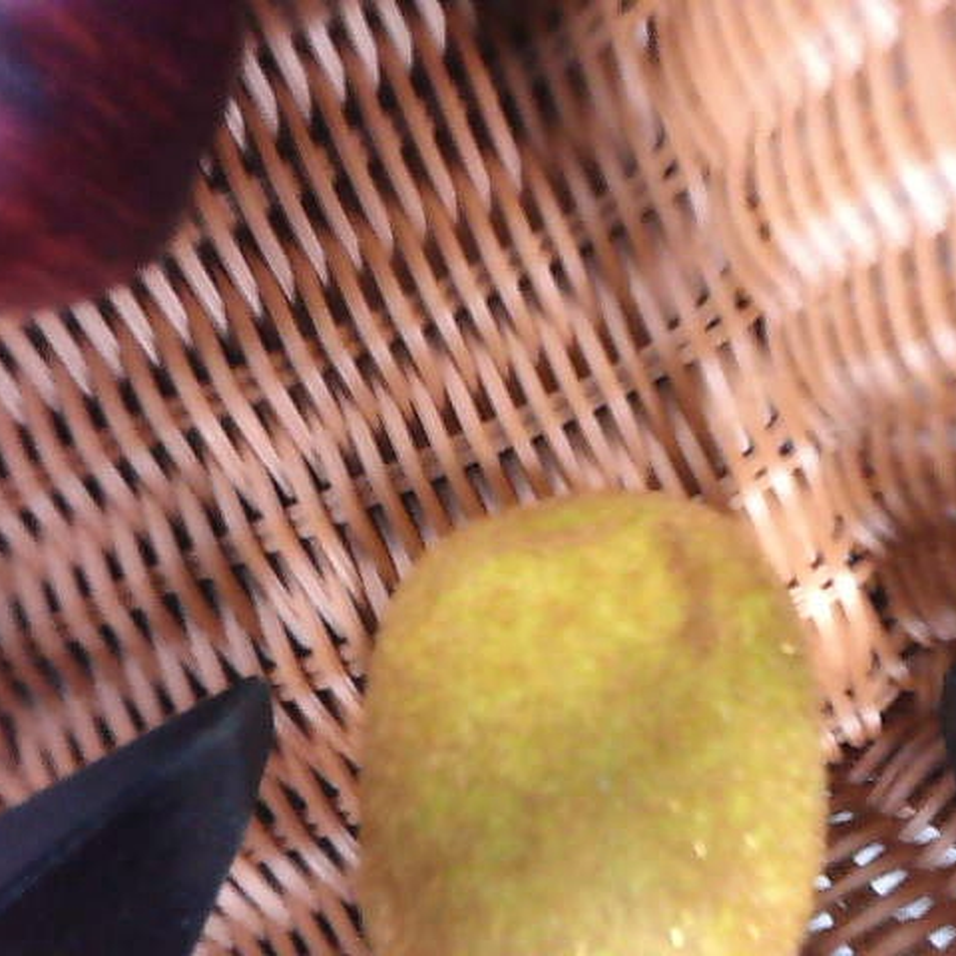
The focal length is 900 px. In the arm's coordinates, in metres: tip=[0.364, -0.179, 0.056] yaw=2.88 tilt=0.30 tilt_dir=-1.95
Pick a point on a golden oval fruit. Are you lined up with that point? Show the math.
Golden oval fruit: at (592, 741)
Going straight down, the gripper lands at: (617, 696)
Error right in the image: about -0.004 m
Error up in the image: about 0.002 m
Image right, in the arm's axes = (cos(yaw), sin(yaw)) = (cos(2.88), sin(2.88)) = (-0.966, 0.259)
Image up, in the arm's axes = (-sin(yaw), cos(yaw)) = (-0.259, -0.966)
Move = error right * image right + error up * image up = -0.004 * (-0.966, 0.259) + 0.002 * (-0.259, -0.966) = (0.003, -0.003) m
Goal = tip + move = (0.364, -0.179) + (0.003, -0.003) = (0.367, -0.182) m
Length of the move = sqrt(0.003^2 + (-0.003)^2) = 0.004 m
Lined up (within 0.02 m)? 0.004 < 0.02, so yes
